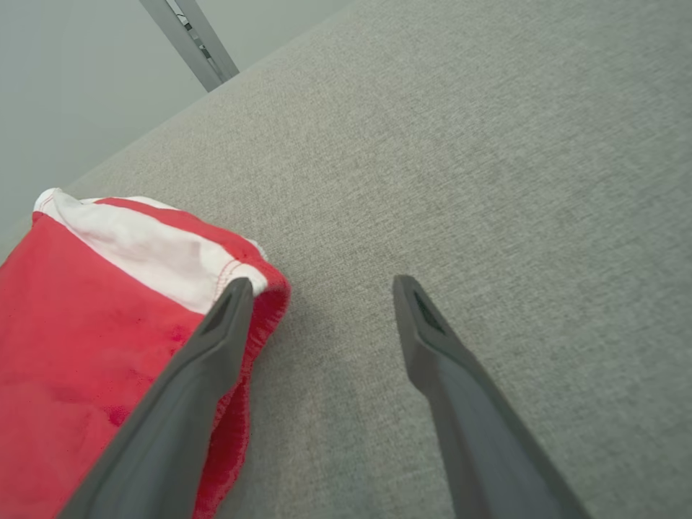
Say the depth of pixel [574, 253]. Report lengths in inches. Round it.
approx. 5in
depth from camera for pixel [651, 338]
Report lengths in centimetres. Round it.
approx. 11cm
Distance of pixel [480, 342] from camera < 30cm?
yes
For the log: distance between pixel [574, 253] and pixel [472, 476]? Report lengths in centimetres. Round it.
approx. 9cm
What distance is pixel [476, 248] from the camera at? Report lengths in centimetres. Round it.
approx. 14cm
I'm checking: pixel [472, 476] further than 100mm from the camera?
no
